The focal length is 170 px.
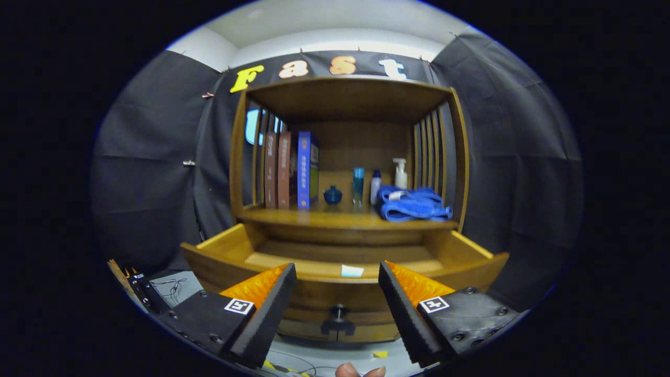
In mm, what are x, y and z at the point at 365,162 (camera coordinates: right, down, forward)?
(104, -153, 671)

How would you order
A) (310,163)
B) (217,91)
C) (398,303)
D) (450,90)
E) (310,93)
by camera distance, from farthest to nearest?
(217,91) → (310,163) → (310,93) → (450,90) → (398,303)

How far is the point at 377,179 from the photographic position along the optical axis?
0.585m

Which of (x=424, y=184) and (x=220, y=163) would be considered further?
(x=220, y=163)

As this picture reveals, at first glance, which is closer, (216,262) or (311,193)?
(216,262)

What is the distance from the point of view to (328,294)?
15.0cm

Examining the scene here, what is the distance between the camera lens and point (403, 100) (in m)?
0.401

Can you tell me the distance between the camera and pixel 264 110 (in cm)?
47.1

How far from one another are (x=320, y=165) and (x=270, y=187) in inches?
9.81

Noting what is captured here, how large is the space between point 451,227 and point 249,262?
479mm

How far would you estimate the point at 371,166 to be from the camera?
672mm

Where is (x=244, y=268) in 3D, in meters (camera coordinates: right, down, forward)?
(-0.107, 0.094, 0.155)

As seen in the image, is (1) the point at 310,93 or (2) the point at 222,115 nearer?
(1) the point at 310,93

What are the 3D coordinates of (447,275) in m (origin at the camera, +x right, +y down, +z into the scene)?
(0.123, 0.105, 0.146)

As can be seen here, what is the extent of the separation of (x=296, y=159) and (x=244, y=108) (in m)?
0.275

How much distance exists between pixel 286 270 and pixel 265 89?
0.458 metres

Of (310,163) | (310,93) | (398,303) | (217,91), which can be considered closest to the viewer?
(398,303)

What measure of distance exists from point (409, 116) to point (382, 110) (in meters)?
0.115

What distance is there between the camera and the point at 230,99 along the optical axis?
940 mm

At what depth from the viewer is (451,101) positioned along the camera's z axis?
0.302 m

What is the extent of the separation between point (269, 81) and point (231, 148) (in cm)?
105.8

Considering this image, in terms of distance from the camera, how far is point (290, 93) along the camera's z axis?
0.371 meters

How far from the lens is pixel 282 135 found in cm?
50.0
